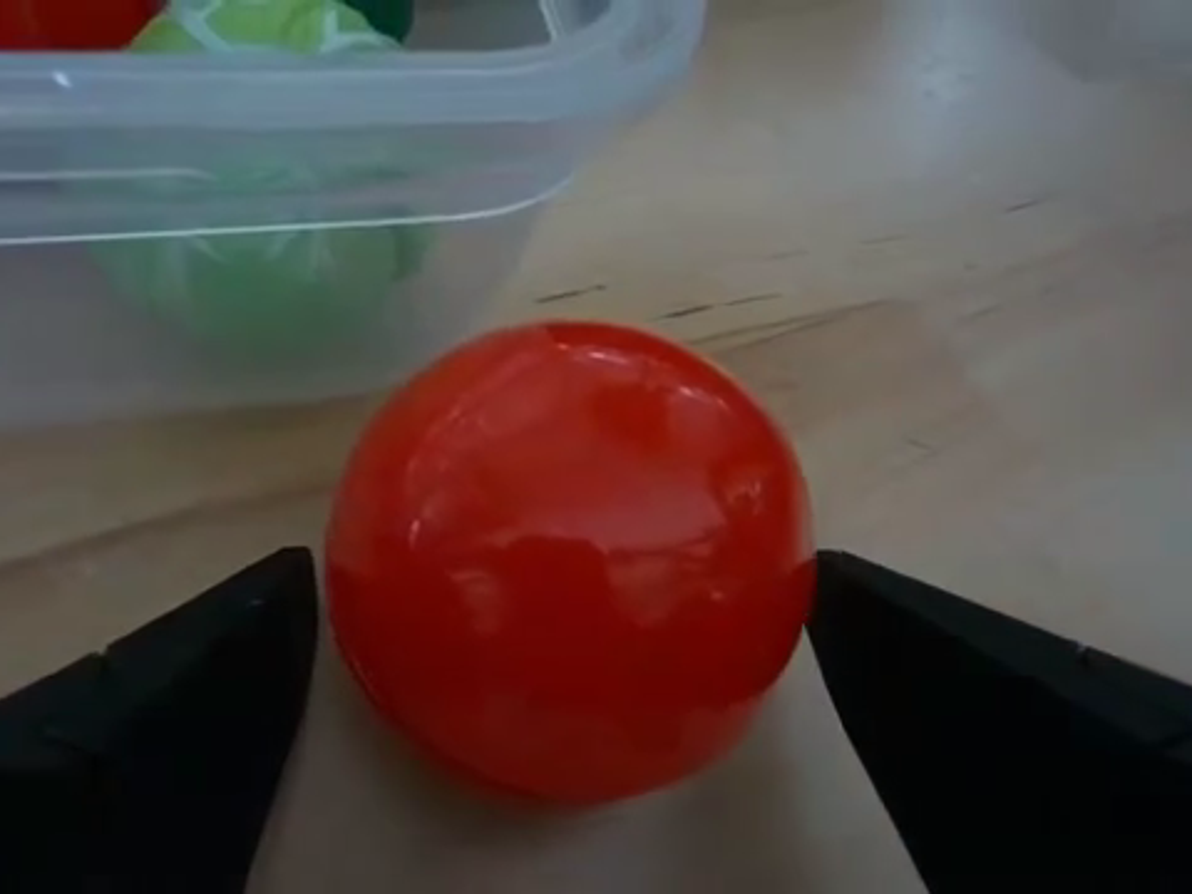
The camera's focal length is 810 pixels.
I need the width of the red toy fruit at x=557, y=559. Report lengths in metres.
0.054 m
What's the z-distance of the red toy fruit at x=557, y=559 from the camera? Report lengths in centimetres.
8.1 cm
